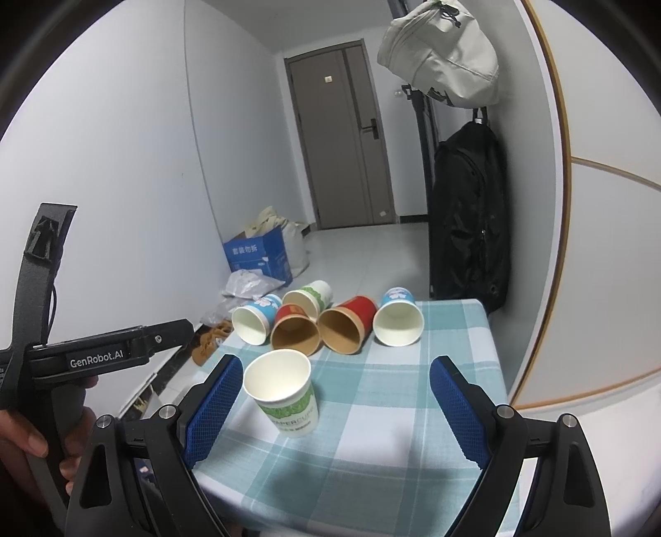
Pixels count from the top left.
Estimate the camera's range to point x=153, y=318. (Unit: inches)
Approx. 35.2 inches

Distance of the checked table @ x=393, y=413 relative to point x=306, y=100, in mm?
Approx. 2658 millimeters

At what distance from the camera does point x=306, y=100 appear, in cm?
Approx. 200.6 centimeters

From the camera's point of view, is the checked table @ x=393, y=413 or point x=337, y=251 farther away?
Point x=337, y=251

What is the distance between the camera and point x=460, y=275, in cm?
Approx. 49.2 centimeters

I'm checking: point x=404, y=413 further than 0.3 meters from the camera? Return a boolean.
False

